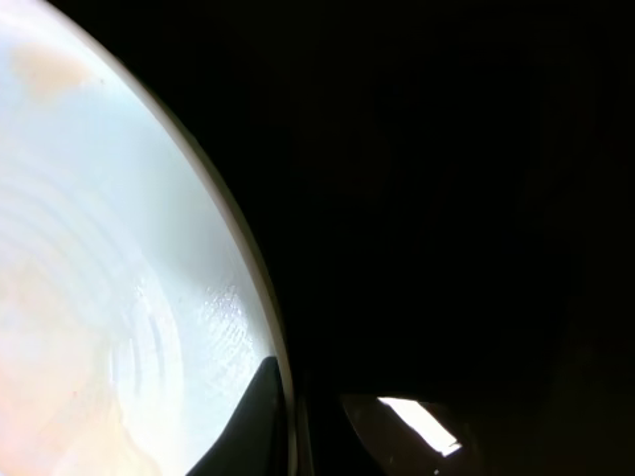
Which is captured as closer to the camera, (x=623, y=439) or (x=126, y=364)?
(x=623, y=439)

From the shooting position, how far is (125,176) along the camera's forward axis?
0.327ft

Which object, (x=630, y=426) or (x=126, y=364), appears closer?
(x=630, y=426)

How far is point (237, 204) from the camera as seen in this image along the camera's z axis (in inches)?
3.71

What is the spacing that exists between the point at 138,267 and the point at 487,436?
0.090 meters

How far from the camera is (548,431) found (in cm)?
9.4

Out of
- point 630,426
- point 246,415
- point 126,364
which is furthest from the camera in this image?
point 126,364

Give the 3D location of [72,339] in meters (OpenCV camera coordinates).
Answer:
(-0.069, 0.029, 0.116)

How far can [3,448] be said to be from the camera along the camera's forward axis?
0.136 metres

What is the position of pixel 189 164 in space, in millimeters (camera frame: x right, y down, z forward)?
(-29, -17, 95)

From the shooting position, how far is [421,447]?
0.102m

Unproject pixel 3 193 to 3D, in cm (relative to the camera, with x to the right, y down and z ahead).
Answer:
(-8.5, -1.2, 10.9)

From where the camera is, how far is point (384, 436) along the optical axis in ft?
0.340

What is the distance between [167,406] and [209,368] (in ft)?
0.064

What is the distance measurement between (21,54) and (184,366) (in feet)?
0.285

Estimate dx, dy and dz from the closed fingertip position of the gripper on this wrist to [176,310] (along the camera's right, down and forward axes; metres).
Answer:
(-0.028, -0.016, 0.010)

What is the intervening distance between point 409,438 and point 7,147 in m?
0.124

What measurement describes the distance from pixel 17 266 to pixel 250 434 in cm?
9.4

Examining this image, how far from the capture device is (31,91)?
0.327 feet

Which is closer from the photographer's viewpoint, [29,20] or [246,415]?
[246,415]

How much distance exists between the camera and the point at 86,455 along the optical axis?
0.124m

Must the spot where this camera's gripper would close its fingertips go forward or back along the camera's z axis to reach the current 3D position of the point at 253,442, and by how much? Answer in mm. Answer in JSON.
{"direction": "back", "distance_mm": 35}

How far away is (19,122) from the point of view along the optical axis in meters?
0.102

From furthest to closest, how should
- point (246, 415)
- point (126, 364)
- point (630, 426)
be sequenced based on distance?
1. point (126, 364)
2. point (630, 426)
3. point (246, 415)

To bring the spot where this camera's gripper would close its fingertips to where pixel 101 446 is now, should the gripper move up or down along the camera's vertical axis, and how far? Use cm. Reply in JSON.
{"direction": "down", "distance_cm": 2.7}

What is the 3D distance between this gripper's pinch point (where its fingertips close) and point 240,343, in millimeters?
17

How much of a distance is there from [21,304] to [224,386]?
0.065 m
